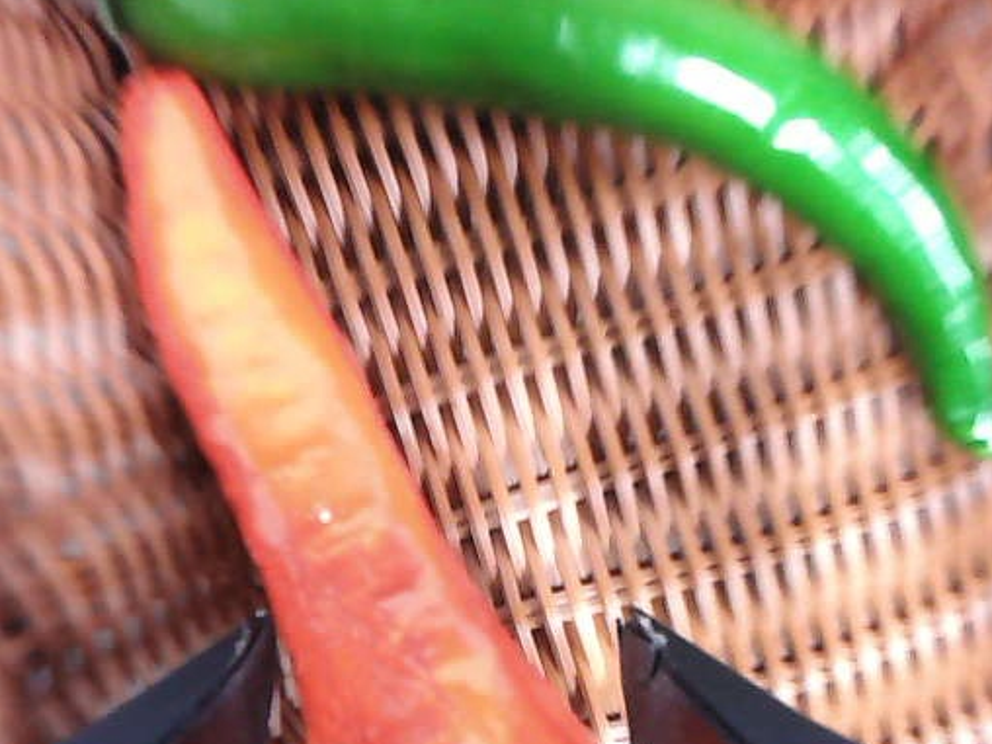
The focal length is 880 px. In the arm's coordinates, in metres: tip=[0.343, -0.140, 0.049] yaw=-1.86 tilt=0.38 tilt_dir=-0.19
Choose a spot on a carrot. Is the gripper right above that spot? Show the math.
Carrot: at (336, 578)
Going straight down, the gripper lands at: (449, 641)
Error right in the picture ≈ -0.015 m
Error up in the picture ≈ 0.010 m
Picture right, in the arm's axes = (cos(yaw), sin(yaw)) = (cos(-1.86), sin(-1.86)) = (-0.285, -0.958)
Picture up, in the arm's axes = (-sin(yaw), cos(yaw)) = (0.958, -0.285)
Move = error right · picture right + error up · picture up = -0.015 · (-0.285, -0.958) + 0.010 · (0.958, -0.285) = (0.014, 0.012) m
Goal = tip + move = (0.343, -0.140) + (0.014, 0.012) = (0.357, -0.128) m
Length of the move = √(0.014² + 0.012²) = 0.018 m
Lined up (within 0.02 m)? 0.018 < 0.02, so yes
